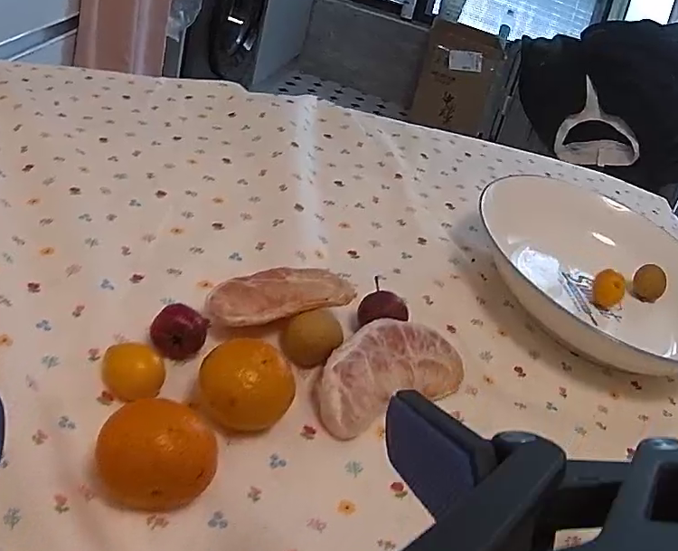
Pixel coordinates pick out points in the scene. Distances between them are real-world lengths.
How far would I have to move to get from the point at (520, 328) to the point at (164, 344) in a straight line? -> Around 0.217m.
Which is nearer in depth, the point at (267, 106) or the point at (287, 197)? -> The point at (287, 197) sits closer.
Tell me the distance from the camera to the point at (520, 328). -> Approximately 0.400m.
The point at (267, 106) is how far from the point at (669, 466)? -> 0.497m or so.
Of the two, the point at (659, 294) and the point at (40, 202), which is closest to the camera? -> The point at (40, 202).
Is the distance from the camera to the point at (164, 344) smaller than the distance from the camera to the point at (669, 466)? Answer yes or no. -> no
